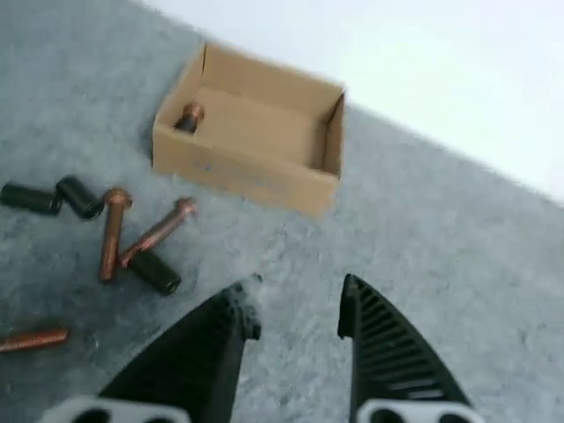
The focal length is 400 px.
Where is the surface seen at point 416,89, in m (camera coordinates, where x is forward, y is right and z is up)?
(0.468, 0.146, 0.144)

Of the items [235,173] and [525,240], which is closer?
[235,173]

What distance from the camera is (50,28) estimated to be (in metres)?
0.424

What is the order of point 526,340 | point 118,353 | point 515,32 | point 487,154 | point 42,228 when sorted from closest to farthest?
point 118,353, point 42,228, point 526,340, point 515,32, point 487,154

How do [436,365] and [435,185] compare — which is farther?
[435,185]

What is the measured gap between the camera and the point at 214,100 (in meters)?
0.424

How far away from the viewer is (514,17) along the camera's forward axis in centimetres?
38.9

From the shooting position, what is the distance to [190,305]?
0.275 meters

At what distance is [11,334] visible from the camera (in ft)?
0.764

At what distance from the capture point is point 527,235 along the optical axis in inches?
16.91

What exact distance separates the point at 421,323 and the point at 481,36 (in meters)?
0.298

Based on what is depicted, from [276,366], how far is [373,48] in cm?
35.9

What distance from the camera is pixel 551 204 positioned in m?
0.479

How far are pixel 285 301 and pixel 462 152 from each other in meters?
0.327

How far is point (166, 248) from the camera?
0.297 meters

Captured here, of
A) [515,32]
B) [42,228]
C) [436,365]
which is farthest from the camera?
[515,32]

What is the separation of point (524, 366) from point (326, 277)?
0.575 feet

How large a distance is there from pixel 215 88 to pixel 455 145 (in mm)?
300

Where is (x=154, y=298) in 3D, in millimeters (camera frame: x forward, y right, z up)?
(271, -93, -59)

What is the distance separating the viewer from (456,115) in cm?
47.2

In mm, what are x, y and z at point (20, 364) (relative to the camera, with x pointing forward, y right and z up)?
(225, -154, -87)

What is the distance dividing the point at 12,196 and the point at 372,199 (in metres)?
0.299

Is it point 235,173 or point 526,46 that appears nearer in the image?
point 235,173
